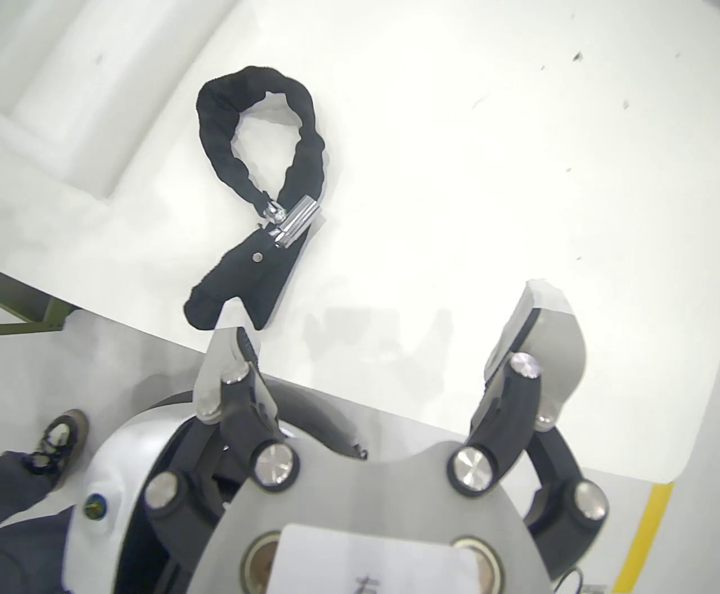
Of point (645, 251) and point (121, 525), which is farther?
point (121, 525)

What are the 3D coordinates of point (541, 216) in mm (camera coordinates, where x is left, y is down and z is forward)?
(-168, -69, 247)

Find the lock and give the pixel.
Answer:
(257, 185)

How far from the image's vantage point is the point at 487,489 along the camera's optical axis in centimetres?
5.3

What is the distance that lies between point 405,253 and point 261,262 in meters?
0.124

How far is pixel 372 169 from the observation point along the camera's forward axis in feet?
0.797

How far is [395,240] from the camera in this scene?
244 mm

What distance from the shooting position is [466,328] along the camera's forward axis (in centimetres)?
24.5

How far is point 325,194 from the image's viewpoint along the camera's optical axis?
0.793 feet

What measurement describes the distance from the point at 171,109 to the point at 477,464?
34.3 centimetres

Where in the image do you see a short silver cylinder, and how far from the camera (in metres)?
[298,218], 0.211 metres

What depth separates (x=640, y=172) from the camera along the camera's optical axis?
0.249 metres

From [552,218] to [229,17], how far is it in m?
0.370

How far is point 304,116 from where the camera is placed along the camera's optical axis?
0.696ft

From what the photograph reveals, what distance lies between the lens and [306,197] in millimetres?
213

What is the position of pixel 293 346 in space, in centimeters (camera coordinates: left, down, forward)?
(6.2, 5.1, 24.1)

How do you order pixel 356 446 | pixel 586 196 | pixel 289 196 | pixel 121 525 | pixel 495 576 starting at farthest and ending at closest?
pixel 356 446
pixel 121 525
pixel 586 196
pixel 289 196
pixel 495 576

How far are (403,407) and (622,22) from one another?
1.558ft

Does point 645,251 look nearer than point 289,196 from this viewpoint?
No
